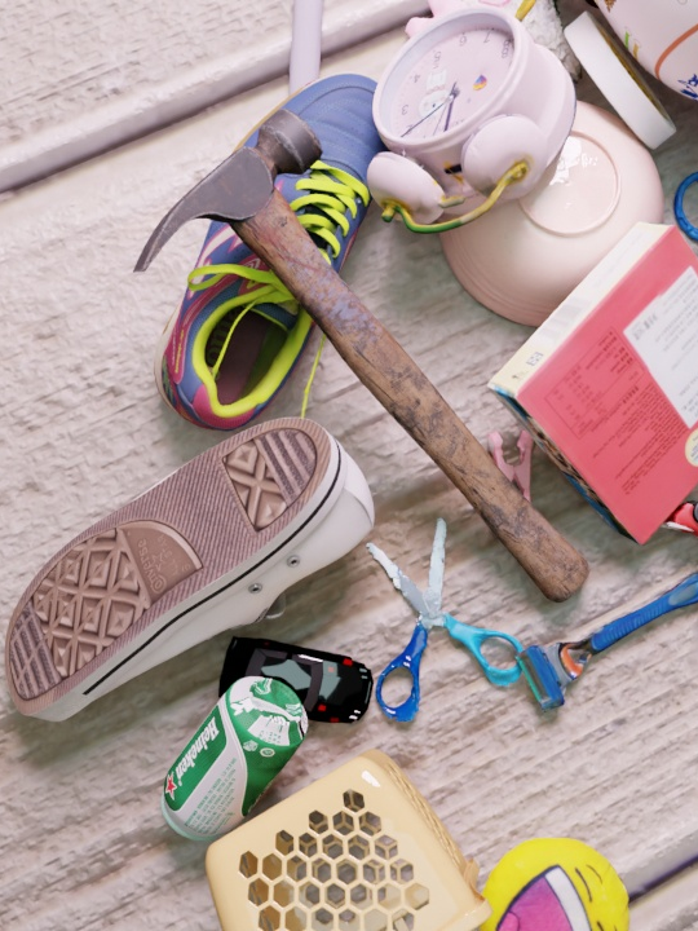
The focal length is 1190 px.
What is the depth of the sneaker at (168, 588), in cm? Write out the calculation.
Opposite edges: (10, 697), (359, 464)
Actual span across the line of sight ~ 24.8 cm
Span in pixels = sqrt((359 - 10)**2 + (697 - 464)**2) = 420 px
Distance = focal length * actual span / span in pixels = 1190 * 24.8 / 420 = 70.3 cm
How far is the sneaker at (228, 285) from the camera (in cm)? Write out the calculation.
Opposite edges: (359, 75), (194, 425)
Actual span across the line of sight ~ 23.2 cm
Span in pixels = sqrt((359 - 194)**2 + (425 - 75)**2) = 387 px
Distance = focal length * actual span / span in pixels = 1190 * 23.2 / 387 = 71.3 cm
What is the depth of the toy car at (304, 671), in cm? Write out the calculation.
Opposite edges: (222, 664), (370, 697)
Actual span across the line of sight ~ 9.2 cm
Span in pixels = sqrt((370 - 222)**2 + (697 - 664)**2) = 152 px
Distance = focal length * actual span / span in pixels = 1190 * 9.2 / 152 = 72.0 cm
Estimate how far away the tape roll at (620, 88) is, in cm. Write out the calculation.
Opposite edges: (573, 19), (665, 141)
Actual span across the line of sight ~ 9.7 cm
Span in pixels = sqrt((665 - 573)**2 + (141 - 19)**2) = 153 px
Distance = focal length * actual span / span in pixels = 1190 * 9.7 / 153 = 75.4 cm
